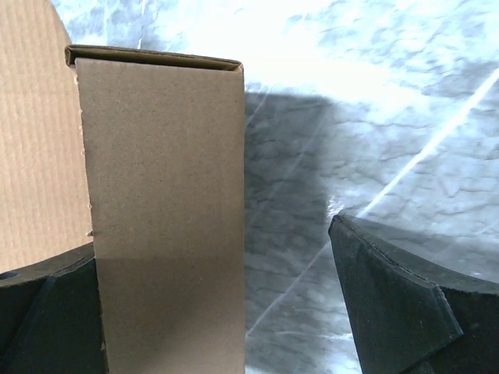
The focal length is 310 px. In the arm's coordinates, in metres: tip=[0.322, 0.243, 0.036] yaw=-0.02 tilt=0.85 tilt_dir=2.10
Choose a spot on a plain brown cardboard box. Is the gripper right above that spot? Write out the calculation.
Plain brown cardboard box: at (161, 114)
Where the gripper would land: (268, 212)
Gap right in the picture ≈ 0.009 m (measured parallel to the ground, though from here the point appears left of the landing spot)
Gap up in the picture ≈ 0.049 m
Picture right, in the arm's axes = (cos(yaw), sin(yaw)) = (cos(-0.02), sin(-0.02)) = (1.000, -0.020)
Picture up, in the arm's axes = (-sin(yaw), cos(yaw)) = (0.020, 1.000)
Move = gap right × picture right + gap up × picture up = 0.009 × (1.000, -0.020) + 0.049 × (0.020, 1.000) = (0.010, 0.049) m
Goal = tip + move = (0.322, 0.243) + (0.010, 0.049) = (0.332, 0.292) m
Distance to move = √(0.010² + 0.049²) = 0.050 m
Lined up (within 0.02 m)? 0.050 ≥ 0.02, so no
